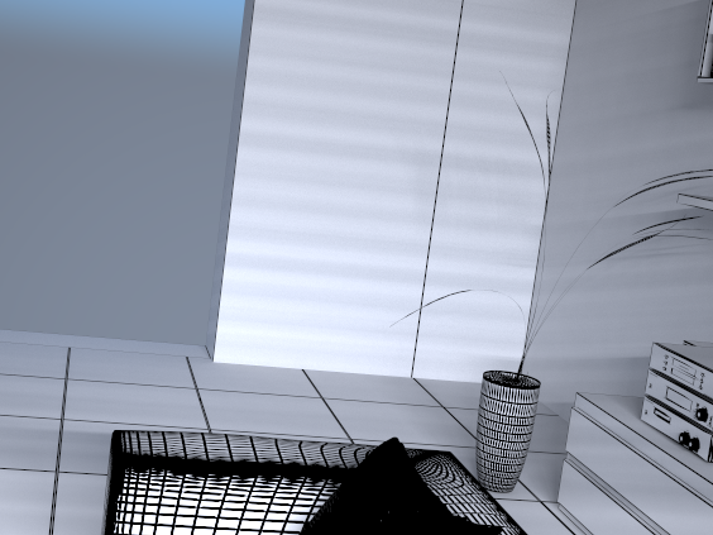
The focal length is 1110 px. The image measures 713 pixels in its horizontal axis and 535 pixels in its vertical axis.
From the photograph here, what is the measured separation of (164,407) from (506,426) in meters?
1.50

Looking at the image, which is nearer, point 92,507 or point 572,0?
point 92,507

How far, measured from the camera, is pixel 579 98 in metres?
5.70

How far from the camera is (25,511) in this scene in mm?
3510

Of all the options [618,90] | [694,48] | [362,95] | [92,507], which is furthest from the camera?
[362,95]

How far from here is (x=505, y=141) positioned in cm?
588

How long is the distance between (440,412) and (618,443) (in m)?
1.63

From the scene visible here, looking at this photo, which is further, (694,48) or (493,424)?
(694,48)

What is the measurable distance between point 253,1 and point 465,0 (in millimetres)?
1093

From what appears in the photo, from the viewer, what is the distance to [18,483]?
373 centimetres

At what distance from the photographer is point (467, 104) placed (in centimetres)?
580

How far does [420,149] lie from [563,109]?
2.57 feet

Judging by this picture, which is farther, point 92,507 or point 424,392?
point 424,392

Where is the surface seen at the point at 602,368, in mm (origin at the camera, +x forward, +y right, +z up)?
(5233, 1118, -459)

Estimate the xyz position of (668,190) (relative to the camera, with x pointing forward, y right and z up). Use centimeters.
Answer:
(480, 130, 33)

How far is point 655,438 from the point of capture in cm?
373

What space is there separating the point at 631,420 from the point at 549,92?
244 cm

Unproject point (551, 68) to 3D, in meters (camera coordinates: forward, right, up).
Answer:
(5.87, 1.01, 1.04)

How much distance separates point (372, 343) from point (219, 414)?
128 cm

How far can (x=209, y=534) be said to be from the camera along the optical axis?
2.60 metres

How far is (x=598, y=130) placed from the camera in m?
5.47

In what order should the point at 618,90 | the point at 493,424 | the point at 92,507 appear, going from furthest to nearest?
the point at 618,90, the point at 493,424, the point at 92,507

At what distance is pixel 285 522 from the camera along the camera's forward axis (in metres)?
2.64
